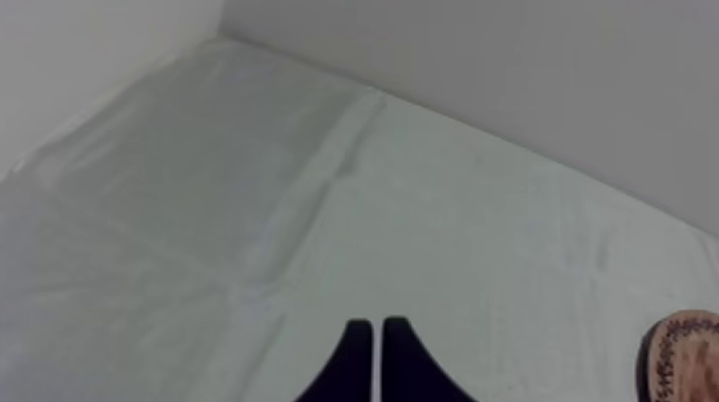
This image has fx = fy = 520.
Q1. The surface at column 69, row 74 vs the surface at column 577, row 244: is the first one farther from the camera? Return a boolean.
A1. False

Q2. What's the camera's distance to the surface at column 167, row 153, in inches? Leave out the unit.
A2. 18.2

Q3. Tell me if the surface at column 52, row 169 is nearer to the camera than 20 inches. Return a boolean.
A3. True

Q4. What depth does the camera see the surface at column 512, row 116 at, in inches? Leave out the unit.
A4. 25.3

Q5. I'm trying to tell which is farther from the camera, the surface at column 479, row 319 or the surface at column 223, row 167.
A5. surface at column 223, row 167

